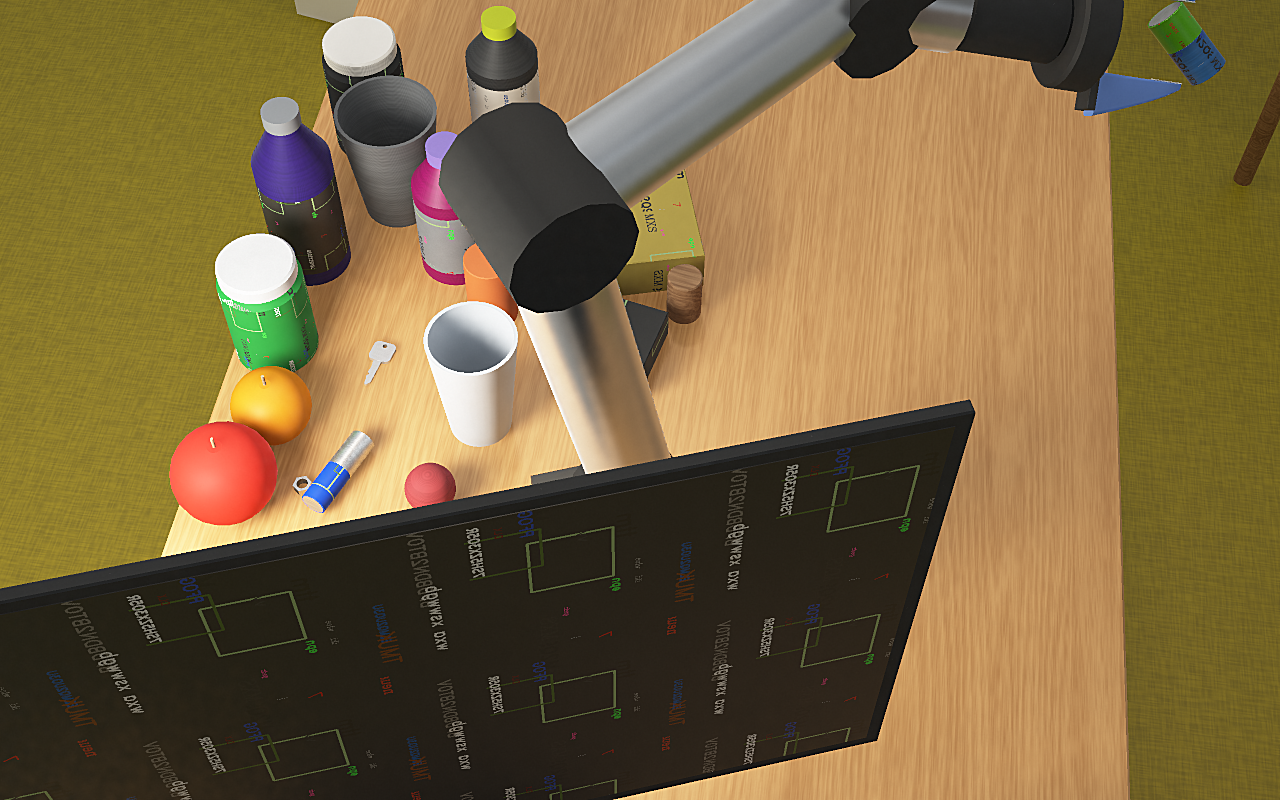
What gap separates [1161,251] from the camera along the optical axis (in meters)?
2.48

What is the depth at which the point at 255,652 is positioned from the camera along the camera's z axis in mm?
806

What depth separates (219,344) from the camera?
2.36 m

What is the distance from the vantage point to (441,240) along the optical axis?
138.7cm

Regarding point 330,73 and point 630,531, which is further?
point 330,73

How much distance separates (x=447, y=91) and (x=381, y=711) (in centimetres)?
82.2

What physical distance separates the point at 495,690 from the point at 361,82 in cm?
69.0

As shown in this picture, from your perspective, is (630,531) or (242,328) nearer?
(630,531)

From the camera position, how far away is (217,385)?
2.32 meters

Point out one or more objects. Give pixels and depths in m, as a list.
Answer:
- battery (338, 471): 1.299 m
- cup (473, 350): 1.320 m

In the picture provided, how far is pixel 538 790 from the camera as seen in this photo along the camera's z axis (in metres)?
1.02

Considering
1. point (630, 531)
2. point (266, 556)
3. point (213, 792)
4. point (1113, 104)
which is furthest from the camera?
point (1113, 104)

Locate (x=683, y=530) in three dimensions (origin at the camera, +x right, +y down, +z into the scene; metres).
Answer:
(0.021, 0.063, 0.809)

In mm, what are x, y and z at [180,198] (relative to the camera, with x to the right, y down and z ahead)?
(-696, -305, 2521)

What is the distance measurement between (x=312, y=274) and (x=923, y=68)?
0.61 m

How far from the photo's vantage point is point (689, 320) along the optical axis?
4.617ft

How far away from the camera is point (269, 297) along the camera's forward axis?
1.29m

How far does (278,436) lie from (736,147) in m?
0.51
